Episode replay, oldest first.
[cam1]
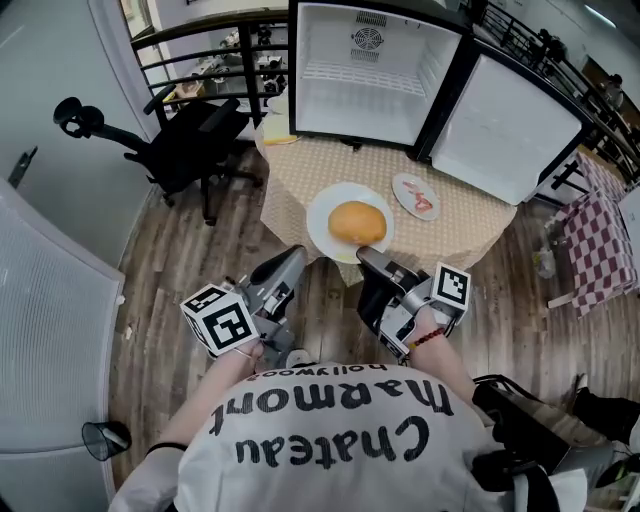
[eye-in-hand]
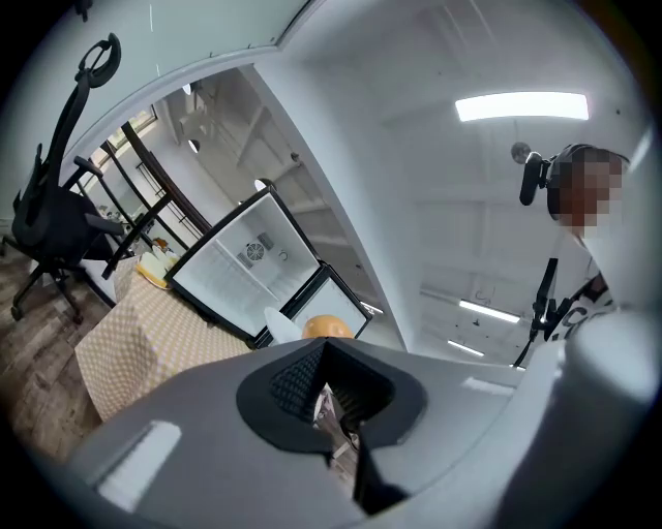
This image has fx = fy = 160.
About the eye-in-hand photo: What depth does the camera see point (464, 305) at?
~2.50 m.
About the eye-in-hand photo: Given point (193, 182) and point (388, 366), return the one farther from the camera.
Point (193, 182).
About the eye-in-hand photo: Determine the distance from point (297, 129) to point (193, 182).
~4.30 m.
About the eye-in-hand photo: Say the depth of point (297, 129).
~1.21 m.
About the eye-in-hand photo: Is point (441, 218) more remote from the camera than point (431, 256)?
No.
